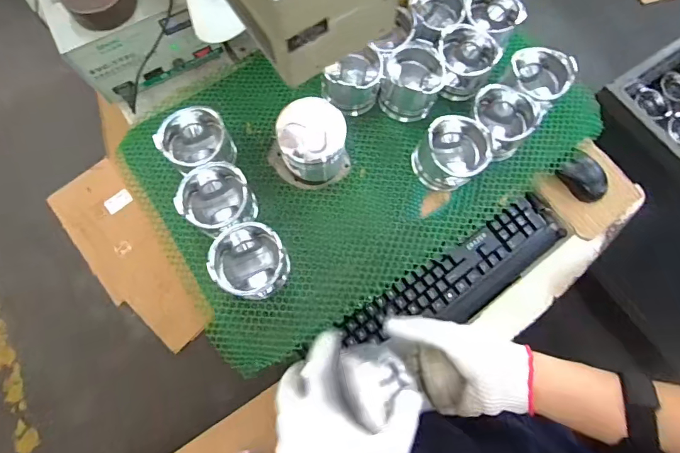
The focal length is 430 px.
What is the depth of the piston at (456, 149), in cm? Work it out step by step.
Edge pixels: (411, 155), (492, 155)
Real size ≈ 11.7 cm
Size in pixels = 492 - 411 = 81 px
Distance = focal length × real size / size in pixels = 430 × 11.7 / 81 = 62.1 cm
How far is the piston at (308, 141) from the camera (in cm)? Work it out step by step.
Edge pixels: (312, 96), (312, 185)
Real size ≈ 12.7 cm
Size in pixels = 185 - 96 = 89 px
Distance = focal length × real size / size in pixels = 430 × 12.7 / 89 = 61.4 cm
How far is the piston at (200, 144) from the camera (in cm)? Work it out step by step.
Edge pixels: (153, 140), (233, 140)
Real size ≈ 11.8 cm
Size in pixels = 233 - 153 = 80 px
Distance = focal length × real size / size in pixels = 430 × 11.8 / 80 = 63.4 cm
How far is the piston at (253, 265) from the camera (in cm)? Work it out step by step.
Edge pixels: (206, 263), (290, 263)
Real size ≈ 11.0 cm
Size in pixels = 290 - 206 = 84 px
Distance = focal length × real size / size in pixels = 430 × 11.0 / 84 = 56.3 cm
